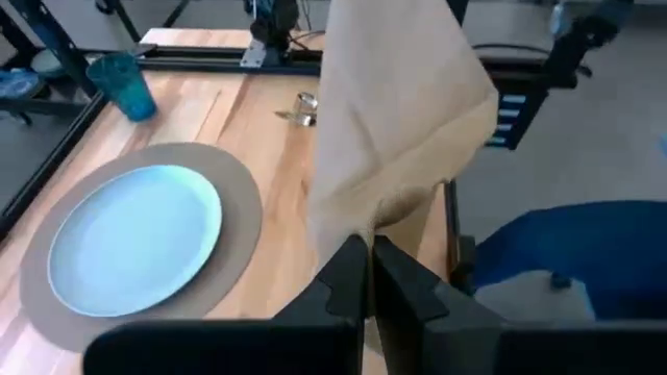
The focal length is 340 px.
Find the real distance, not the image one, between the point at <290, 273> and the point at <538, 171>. 142.1 centimeters
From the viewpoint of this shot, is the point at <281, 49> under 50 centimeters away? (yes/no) no
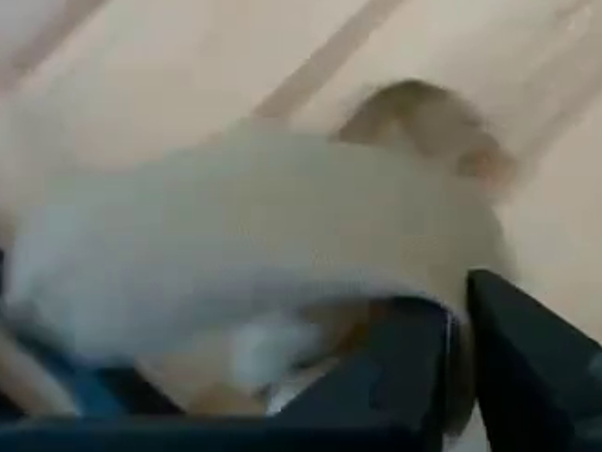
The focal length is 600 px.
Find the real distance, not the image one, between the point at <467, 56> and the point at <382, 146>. 7.1 centimeters
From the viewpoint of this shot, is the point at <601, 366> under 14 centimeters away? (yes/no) yes
